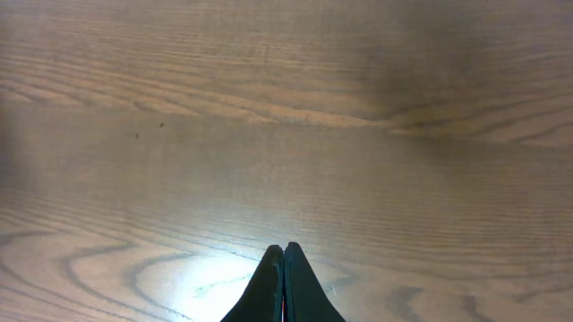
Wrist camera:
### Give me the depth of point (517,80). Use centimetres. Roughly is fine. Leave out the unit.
35

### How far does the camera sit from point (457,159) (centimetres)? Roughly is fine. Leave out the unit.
35

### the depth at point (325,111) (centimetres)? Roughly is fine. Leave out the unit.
38

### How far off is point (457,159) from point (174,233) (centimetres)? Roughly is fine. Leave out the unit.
36

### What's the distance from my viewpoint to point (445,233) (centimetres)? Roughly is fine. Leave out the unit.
34

